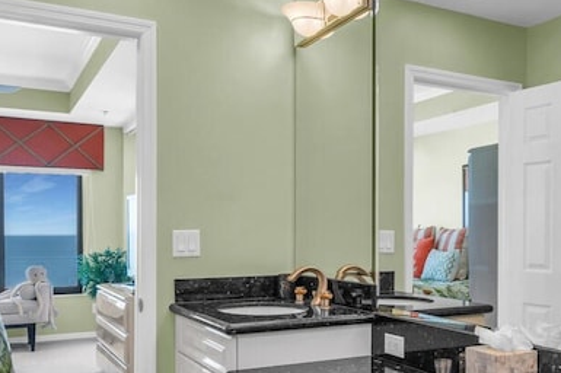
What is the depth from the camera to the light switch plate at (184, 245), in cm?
289.1
